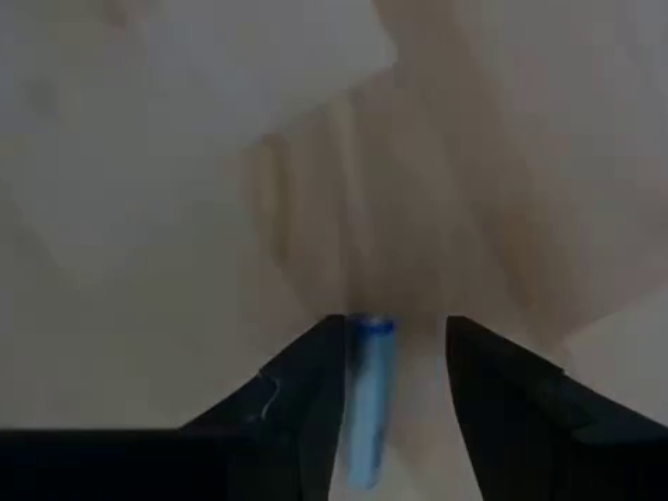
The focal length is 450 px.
(1) Tell me: the spot at pixel (420, 71) or the spot at pixel (398, 462), which is nearer the camera?
Solution: the spot at pixel (420, 71)
(2) How far back from the lens is the spot at pixel (575, 103) (centimeters)?
Solution: 9.9cm
(3) What distance separates the spot at pixel (600, 166) from the camera (centimeters)?
Solution: 10.2cm
